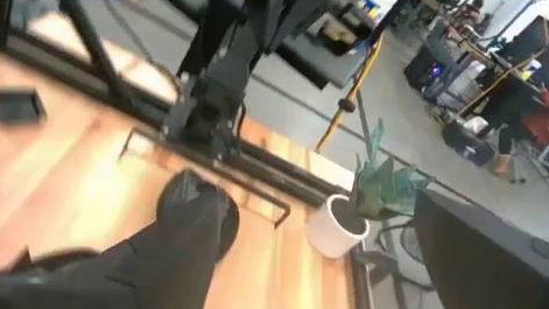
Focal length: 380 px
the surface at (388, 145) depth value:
3.33 metres
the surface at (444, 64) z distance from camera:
4.65 metres
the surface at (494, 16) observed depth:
4.64 metres
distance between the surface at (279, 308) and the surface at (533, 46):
4.67 metres
